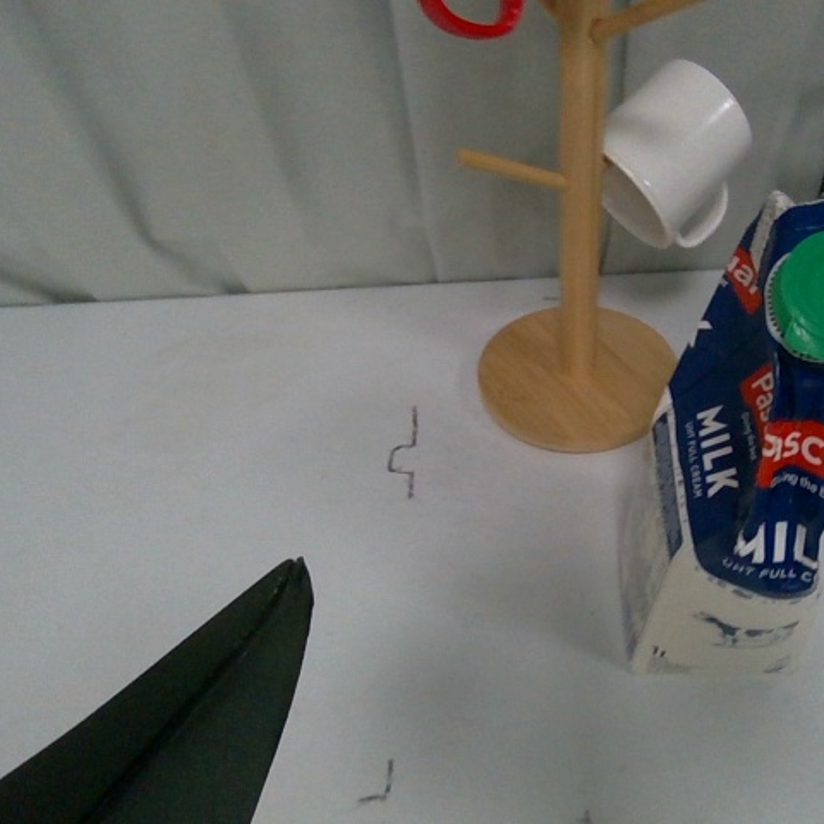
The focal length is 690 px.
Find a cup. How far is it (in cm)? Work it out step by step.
Location: (678, 136)
Endpoints: (640, 237), (702, 67)
Span in the image = √((702 - 640)² + (237 - 67)²) = 181 px
Physical span ≈ 8.9 cm
Distance = focal length × physical span / span in the image = 690 × 8.9 / 181 = 33.9 cm
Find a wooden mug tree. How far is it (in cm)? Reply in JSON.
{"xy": [575, 373], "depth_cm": 41.5}
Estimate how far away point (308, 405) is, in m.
0.43
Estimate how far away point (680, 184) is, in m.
0.33
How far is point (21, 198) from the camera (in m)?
0.43
